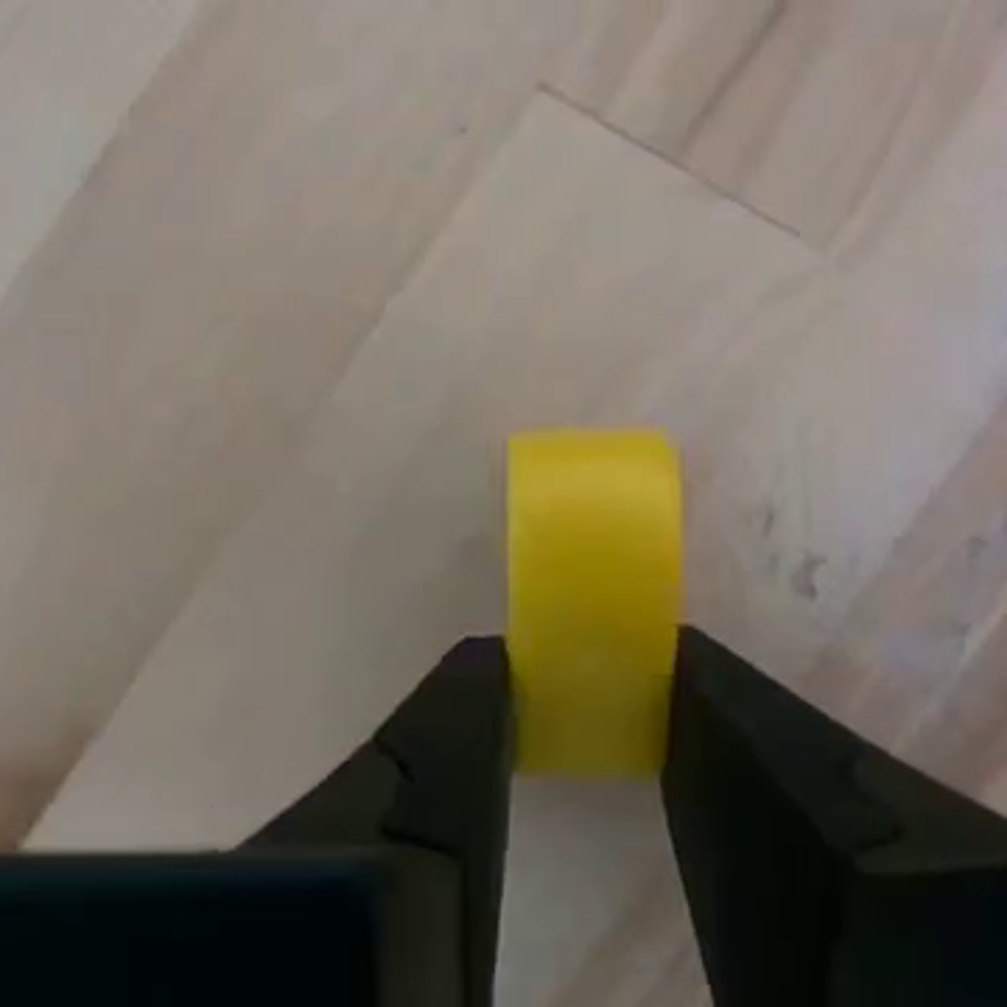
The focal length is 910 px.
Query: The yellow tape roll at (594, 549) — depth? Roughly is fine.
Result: The depth is 9 centimetres.
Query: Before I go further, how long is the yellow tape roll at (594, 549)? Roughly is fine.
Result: 4 centimetres.
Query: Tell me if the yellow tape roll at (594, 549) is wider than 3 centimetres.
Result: no
